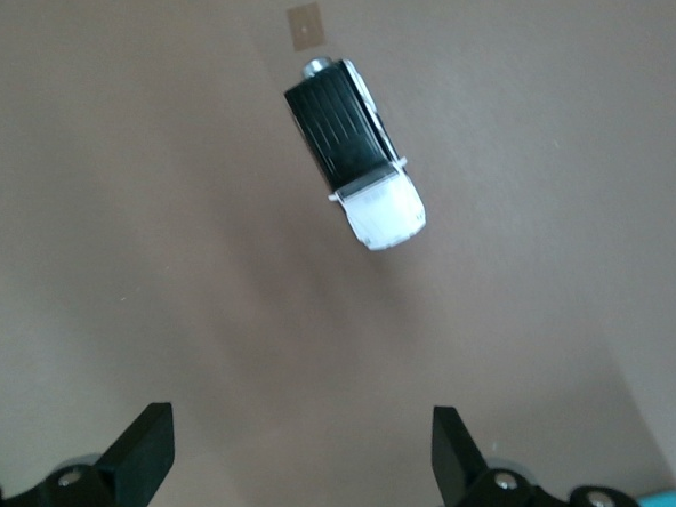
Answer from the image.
**What is the depth value of point 673,479?
A: 34.0 centimetres
B: 22.1 centimetres**
A: 34.0 centimetres

**does the camera sit more than 70 centimetres from point 91,450
A: No
B: Yes**
A: No

**am i right that point 523,35 is further from camera than point 170,300
A: No
B: Yes**
A: No

